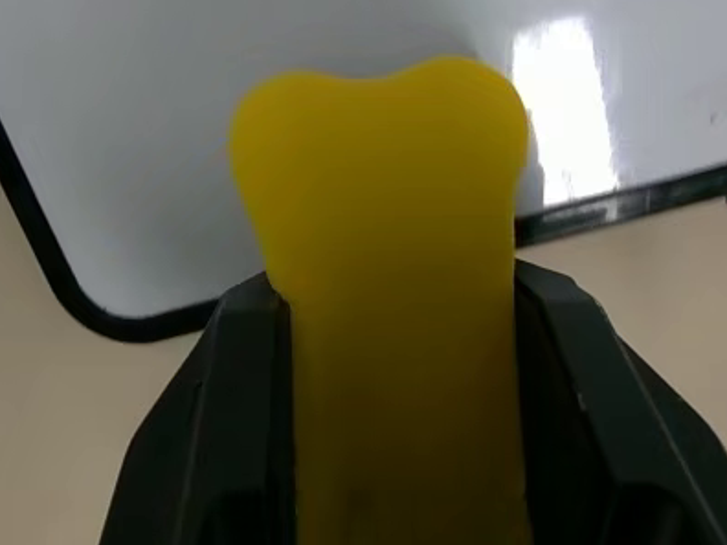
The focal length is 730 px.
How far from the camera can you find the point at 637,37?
0.102 meters

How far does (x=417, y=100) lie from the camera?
82mm

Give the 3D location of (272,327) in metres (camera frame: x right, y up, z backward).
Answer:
(-0.010, -0.006, -0.077)

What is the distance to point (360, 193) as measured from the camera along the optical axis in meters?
0.082

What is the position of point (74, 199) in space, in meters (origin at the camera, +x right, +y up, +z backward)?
(-0.043, 0.011, -0.104)

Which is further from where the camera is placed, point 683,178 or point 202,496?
point 683,178

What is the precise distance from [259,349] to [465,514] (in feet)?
0.101

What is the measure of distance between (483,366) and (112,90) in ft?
0.205

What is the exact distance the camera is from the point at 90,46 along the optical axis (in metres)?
0.097

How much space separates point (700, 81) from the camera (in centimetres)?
10.4

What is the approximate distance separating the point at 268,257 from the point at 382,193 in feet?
0.049

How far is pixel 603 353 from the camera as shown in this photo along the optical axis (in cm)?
7.3

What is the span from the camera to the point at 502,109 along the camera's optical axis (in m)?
0.085

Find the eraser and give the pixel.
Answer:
(384, 338)

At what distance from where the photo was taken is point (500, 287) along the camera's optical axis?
0.084m
